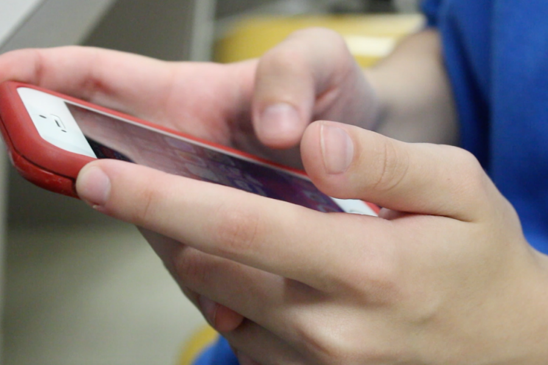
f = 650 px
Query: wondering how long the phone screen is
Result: From one end to the other, the phone screen is roughly 0.096 meters.
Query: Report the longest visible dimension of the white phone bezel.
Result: Measured along its longest side, the white phone bezel is about 0.104 meters.
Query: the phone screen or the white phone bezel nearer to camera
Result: Of the phone screen and the white phone bezel, the one in front from the camera's view is the white phone bezel.
